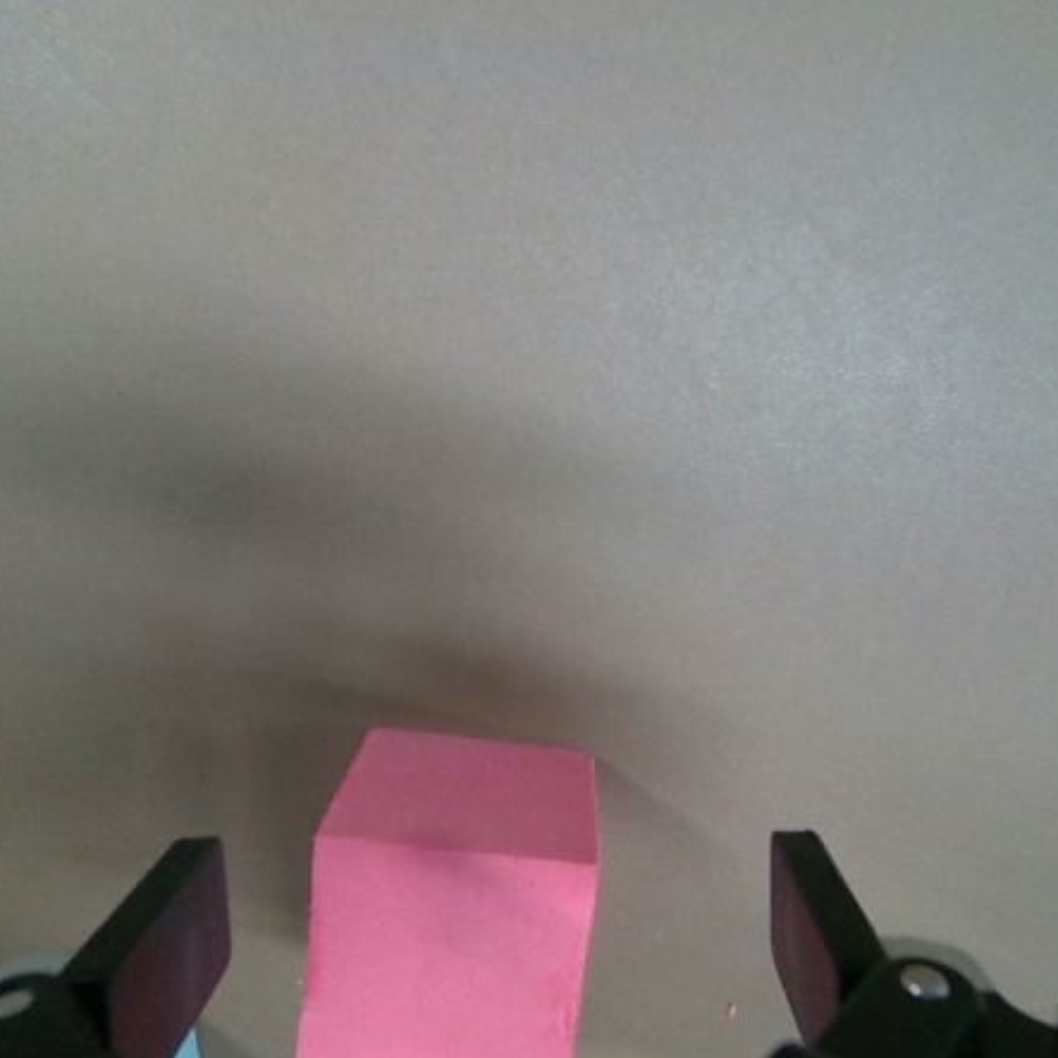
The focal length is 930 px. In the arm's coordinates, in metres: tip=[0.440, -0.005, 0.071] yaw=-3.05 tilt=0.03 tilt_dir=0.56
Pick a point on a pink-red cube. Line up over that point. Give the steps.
Pink-red cube: pixel (450, 901)
Spot straight below the gripper: (525, 702)
Error right in the image ≈ -0.012 m
Error up in the image ≈ -0.019 m
Image right, in the arm's axes = (cos(yaw), sin(yaw)) = (cos(-3.05), sin(-3.05)) = (-0.996, -0.091)
Image up, in the arm's axes = (-sin(yaw), cos(yaw)) = (0.091, -0.996)
Move = error right × image right + error up × image up = -0.012 × (-0.996, -0.091) + (-0.019) × (0.091, -0.996) = (0.010, 0.020) m
New position = tip + move = (0.440, -0.005) + (0.010, 0.020) = (0.450, 0.015) m
Distance to move = √(0.010² + 0.020²) = 0.022 m
Lined up already (within 0.02 m)? 0.022 ≥ 0.02, so no
